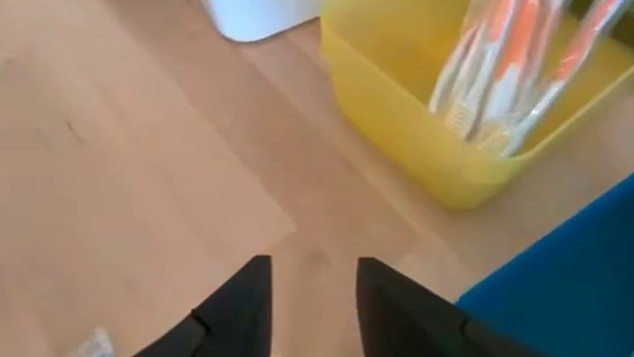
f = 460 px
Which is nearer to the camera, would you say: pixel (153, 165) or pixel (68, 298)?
That would be pixel (68, 298).
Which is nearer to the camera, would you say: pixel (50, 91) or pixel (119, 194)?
That would be pixel (119, 194).
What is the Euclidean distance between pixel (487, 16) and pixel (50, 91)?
~11.0 inches
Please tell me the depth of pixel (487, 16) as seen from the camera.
Roughly 10.1 inches.
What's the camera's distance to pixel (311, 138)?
Pixel (311, 138) sits about 11.0 inches away.
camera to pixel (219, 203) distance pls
Around 10.1 inches.
